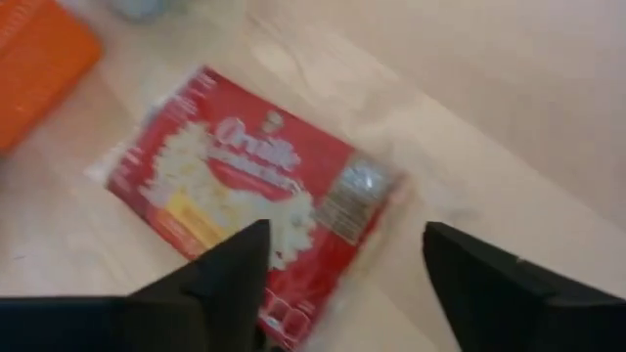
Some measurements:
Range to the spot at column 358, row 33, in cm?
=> about 19.5 centimeters
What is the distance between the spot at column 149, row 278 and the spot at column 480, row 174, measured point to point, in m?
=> about 0.197 meters
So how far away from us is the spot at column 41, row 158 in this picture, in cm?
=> about 25.0 centimeters
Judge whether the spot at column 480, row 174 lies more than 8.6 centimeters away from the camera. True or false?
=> true
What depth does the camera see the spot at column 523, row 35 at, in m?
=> about 0.165 meters
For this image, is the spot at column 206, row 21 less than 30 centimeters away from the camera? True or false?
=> true
